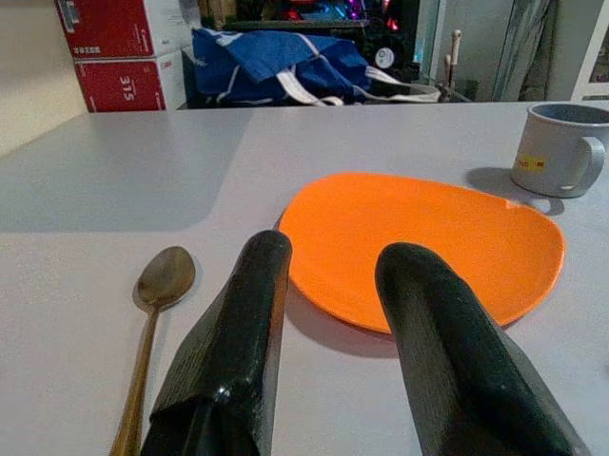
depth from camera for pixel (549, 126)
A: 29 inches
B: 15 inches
B
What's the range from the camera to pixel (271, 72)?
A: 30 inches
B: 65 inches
A
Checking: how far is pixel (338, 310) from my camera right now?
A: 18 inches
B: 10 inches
B
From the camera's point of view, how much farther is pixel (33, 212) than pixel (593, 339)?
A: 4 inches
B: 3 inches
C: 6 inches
C
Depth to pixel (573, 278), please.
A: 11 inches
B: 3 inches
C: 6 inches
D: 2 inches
A
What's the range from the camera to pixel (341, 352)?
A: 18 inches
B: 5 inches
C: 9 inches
C
